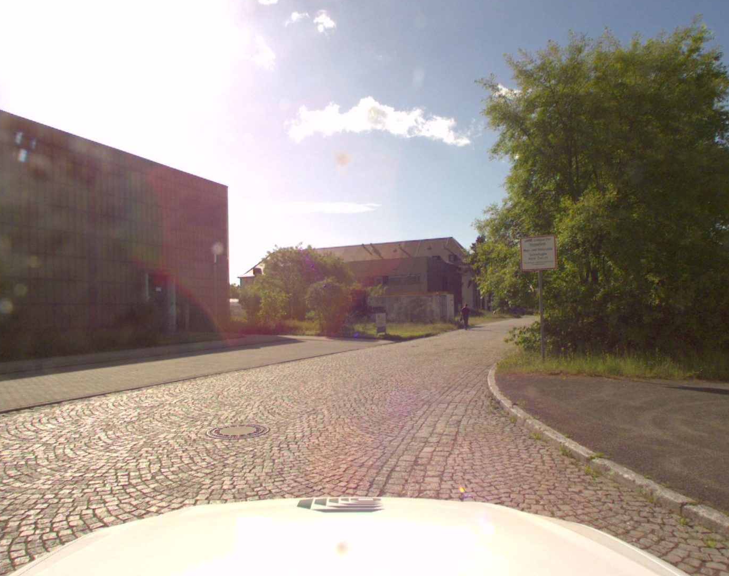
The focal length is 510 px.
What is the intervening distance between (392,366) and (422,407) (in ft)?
17.9

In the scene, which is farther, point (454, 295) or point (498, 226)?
point (454, 295)

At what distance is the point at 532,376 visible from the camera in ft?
34.4

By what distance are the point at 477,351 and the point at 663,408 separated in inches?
430

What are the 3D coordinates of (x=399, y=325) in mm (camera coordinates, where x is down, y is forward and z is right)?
(2720, 37420, 2378)

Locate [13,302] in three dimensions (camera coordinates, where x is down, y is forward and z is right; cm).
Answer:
(66, 2194, -1574)

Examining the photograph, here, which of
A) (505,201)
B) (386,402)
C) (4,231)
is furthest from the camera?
(4,231)

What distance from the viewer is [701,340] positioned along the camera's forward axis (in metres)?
11.8

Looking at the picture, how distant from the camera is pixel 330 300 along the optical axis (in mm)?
27893

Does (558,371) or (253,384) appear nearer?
(253,384)

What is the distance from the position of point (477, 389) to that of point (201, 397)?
4920 millimetres

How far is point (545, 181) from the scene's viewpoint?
14.0 m

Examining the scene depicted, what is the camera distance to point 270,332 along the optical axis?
2843cm

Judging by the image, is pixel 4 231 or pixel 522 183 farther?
pixel 4 231

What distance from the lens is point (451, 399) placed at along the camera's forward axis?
840 centimetres

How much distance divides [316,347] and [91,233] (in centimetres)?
1431

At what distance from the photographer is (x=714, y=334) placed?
1218 centimetres

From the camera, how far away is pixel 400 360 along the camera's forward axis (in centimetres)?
1468

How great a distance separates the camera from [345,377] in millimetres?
11149

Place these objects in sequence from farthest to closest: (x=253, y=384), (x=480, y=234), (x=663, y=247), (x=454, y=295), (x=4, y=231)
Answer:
1. (x=454, y=295)
2. (x=4, y=231)
3. (x=480, y=234)
4. (x=663, y=247)
5. (x=253, y=384)

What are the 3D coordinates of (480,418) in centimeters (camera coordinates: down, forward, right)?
(176, 700, 154)

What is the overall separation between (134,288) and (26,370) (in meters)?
16.7

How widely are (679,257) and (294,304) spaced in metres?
34.7
